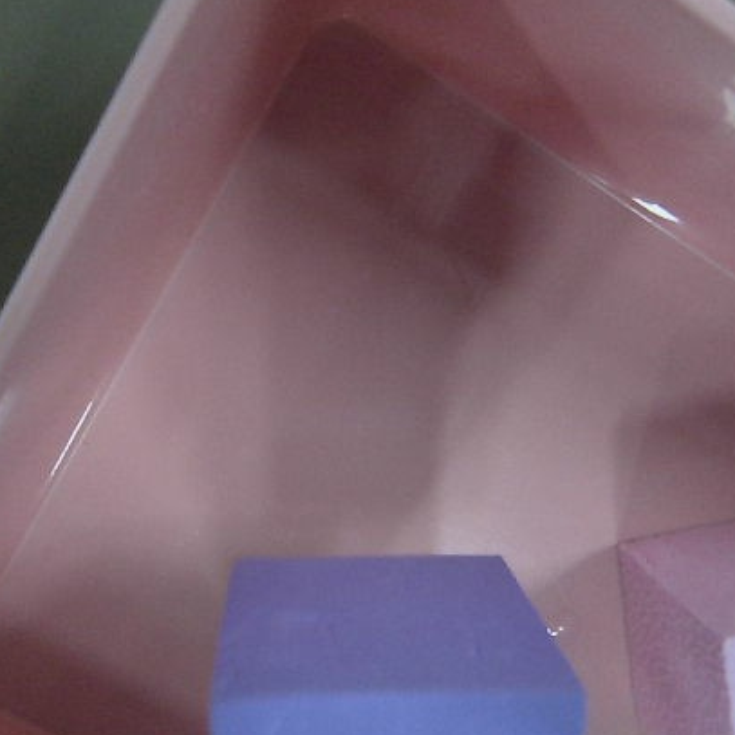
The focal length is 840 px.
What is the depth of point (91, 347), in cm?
19.4
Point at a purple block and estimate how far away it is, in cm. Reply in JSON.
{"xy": [394, 692], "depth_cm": 12.3}
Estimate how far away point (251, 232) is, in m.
0.228
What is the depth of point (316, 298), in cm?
23.2
